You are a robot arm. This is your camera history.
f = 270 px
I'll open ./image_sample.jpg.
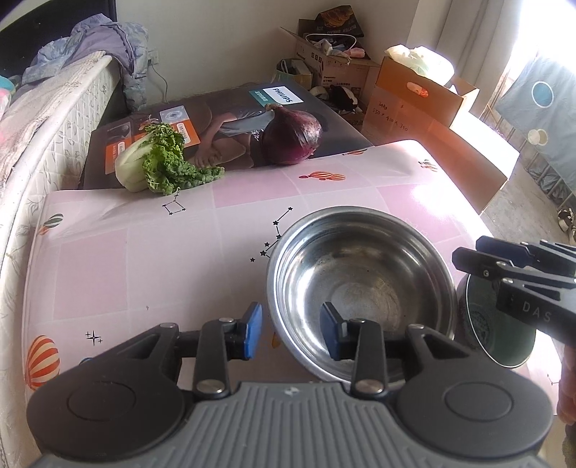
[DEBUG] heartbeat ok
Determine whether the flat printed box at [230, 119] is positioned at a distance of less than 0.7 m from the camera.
Yes
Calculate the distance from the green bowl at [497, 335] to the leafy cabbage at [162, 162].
Roughly 0.462 m.
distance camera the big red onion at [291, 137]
0.372 m from the camera.
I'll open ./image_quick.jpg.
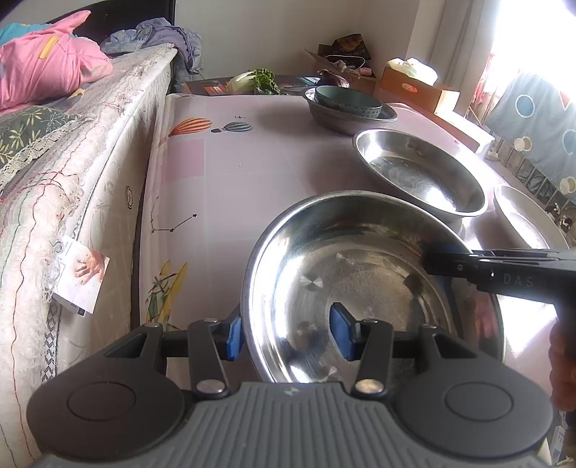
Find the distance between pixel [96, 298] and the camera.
Estimated at 0.176 m.
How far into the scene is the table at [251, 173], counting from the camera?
Around 0.294 m.
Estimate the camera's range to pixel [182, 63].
It's about 1.159 m away.
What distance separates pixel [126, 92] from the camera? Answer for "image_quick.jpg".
It's about 0.394 m away.
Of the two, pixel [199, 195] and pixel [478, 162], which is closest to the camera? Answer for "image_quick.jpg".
It's pixel [199, 195].
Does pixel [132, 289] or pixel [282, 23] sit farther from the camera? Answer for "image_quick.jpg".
Pixel [282, 23] is deeper.
